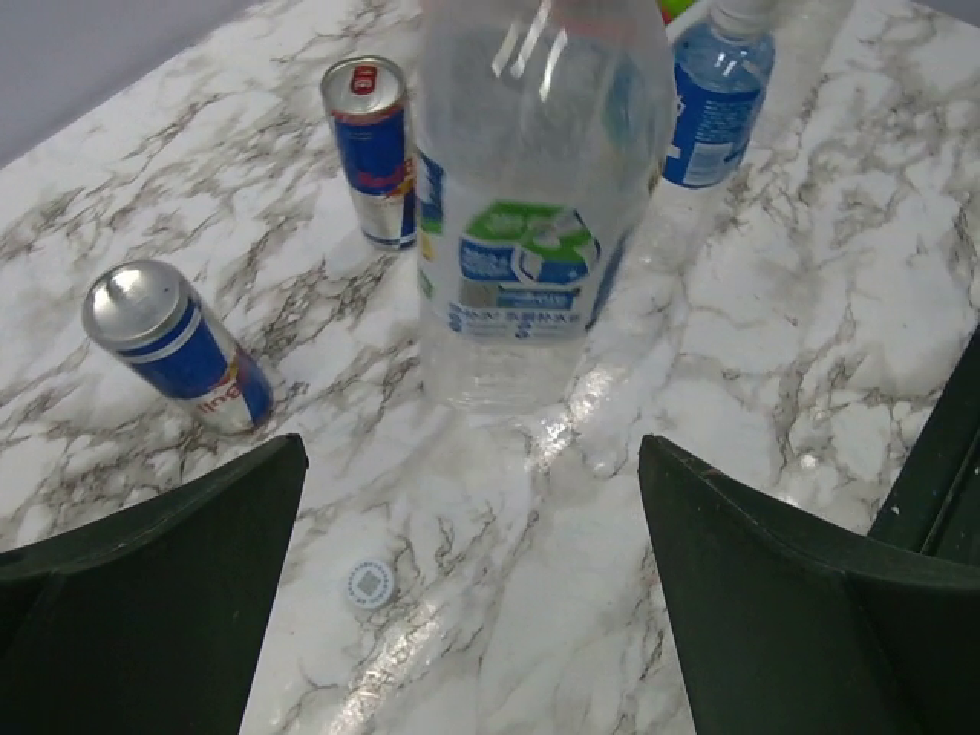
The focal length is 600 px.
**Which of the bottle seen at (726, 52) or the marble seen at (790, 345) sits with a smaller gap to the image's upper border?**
the bottle

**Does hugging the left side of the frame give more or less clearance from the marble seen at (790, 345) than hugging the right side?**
more

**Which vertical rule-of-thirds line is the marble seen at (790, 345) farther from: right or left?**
left

